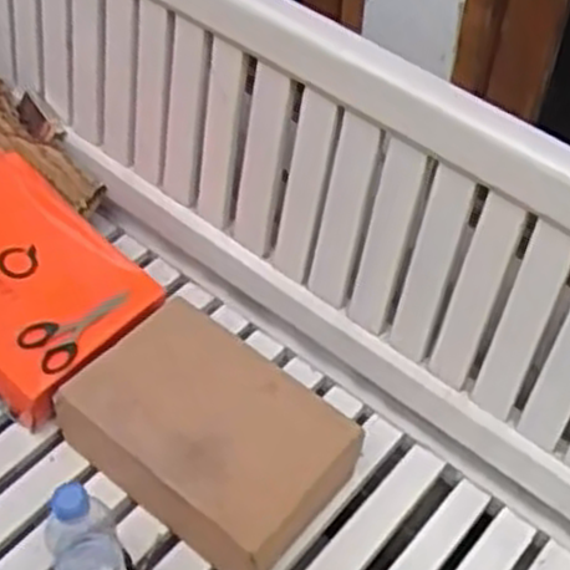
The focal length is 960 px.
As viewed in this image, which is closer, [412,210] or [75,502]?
[75,502]

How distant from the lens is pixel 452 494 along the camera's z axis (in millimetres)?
1233

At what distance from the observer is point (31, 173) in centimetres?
138.9

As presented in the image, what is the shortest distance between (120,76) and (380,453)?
0.646m

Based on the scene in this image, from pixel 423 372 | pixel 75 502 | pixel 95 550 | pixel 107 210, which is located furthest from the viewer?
pixel 107 210

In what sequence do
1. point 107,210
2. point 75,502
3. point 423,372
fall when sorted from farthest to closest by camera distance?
point 107,210, point 423,372, point 75,502

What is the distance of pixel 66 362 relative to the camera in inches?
48.05

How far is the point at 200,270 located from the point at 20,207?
0.263m

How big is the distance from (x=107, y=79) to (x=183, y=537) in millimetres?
662

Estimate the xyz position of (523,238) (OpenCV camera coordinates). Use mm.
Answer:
(255, -50, 1012)

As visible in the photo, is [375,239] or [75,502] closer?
[75,502]

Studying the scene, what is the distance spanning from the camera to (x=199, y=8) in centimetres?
115.6

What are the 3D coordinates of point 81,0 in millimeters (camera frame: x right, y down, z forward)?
(-282, -397, 1350)

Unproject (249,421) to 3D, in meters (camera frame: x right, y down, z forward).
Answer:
(-0.041, 0.163, 1.185)

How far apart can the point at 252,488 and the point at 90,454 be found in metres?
0.241

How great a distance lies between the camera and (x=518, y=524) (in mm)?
1204

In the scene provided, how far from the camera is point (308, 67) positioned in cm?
107.8

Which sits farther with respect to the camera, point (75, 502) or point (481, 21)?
point (481, 21)

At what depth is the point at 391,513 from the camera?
123.4cm

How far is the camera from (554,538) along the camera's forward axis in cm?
118.6

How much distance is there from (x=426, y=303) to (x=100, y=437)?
1.414 feet

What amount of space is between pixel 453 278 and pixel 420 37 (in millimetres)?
310

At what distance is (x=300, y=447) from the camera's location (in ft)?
3.779
